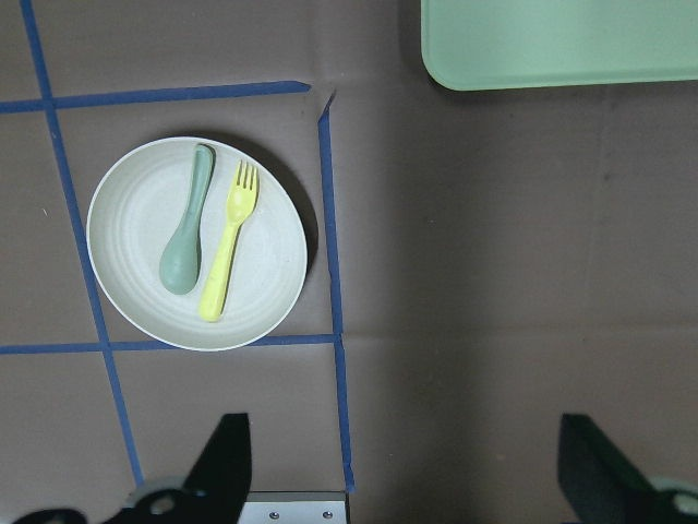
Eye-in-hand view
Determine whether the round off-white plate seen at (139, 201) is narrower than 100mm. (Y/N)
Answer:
N
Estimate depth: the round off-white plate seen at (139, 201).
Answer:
471mm.
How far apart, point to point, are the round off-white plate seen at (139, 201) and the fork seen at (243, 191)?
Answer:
My estimate is 101mm.
